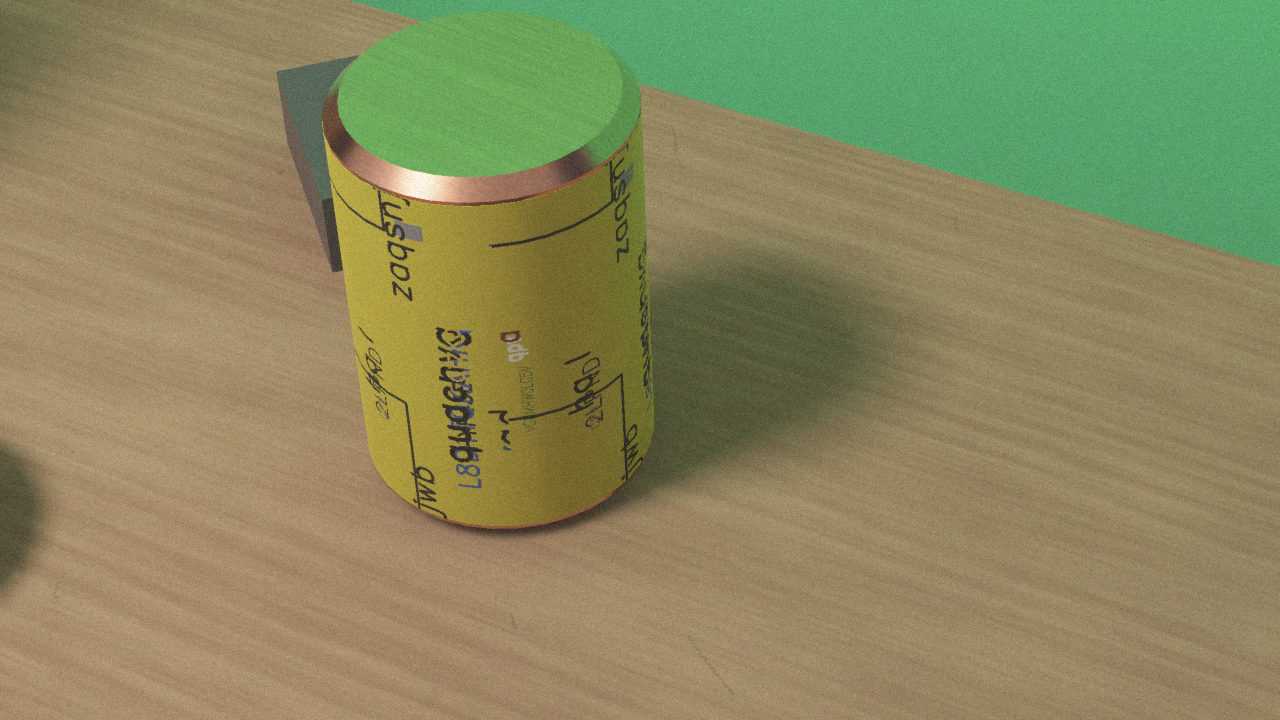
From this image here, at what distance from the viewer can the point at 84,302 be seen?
70.2 cm

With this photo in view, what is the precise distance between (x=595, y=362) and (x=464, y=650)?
7.5 cm

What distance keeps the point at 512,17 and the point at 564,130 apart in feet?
0.158

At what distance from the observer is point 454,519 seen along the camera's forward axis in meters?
0.625

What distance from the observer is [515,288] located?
1.884 feet

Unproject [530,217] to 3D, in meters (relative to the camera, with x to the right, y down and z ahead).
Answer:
(-0.024, -0.032, 0.562)

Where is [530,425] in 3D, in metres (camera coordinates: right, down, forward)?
(-0.026, 0.016, 0.602)

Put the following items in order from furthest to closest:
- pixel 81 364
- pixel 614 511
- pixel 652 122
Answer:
pixel 652 122
pixel 81 364
pixel 614 511

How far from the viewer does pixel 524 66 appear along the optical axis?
1.931ft

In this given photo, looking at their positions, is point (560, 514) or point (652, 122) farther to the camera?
point (652, 122)

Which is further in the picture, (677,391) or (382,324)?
(677,391)

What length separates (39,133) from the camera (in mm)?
763

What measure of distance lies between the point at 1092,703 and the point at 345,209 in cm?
20.6

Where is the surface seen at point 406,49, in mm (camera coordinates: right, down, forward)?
(-55, -73, 596)

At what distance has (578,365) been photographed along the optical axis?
0.597 meters

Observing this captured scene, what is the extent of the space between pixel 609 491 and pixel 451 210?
0.103 metres

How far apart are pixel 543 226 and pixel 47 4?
0.315 metres

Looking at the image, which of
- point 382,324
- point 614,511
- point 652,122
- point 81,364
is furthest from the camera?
point 652,122

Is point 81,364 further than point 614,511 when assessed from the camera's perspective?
Yes

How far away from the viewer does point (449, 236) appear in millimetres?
564

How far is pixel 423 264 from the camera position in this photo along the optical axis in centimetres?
57.2

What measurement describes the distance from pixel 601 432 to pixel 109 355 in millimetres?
153

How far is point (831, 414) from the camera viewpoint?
65.7 cm
